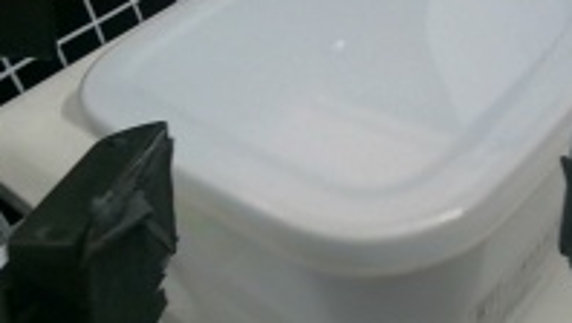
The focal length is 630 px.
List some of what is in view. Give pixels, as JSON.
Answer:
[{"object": "container", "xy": [356, 116]}]

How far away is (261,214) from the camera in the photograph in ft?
0.403

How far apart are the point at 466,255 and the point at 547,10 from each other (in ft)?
0.262

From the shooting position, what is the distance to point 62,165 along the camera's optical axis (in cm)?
25.8

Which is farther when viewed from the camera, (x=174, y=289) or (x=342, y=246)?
(x=174, y=289)

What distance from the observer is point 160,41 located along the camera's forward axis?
0.618 ft

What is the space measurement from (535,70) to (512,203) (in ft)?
0.128

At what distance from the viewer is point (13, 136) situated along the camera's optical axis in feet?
0.931

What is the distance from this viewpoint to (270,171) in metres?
0.129

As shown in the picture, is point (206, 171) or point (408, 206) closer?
point (408, 206)

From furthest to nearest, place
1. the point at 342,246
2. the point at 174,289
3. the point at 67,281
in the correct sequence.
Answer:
the point at 174,289, the point at 342,246, the point at 67,281

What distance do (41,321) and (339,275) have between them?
0.059 metres

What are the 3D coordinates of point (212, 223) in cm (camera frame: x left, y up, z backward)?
(1.7, -1.5, -15.1)

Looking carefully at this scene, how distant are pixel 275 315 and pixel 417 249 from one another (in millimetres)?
63

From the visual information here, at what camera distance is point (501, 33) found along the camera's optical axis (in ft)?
0.522

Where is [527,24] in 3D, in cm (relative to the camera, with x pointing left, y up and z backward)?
(-6.3, 3.6, -15.8)

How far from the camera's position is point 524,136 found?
0.406ft

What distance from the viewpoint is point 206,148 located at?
5.52 inches
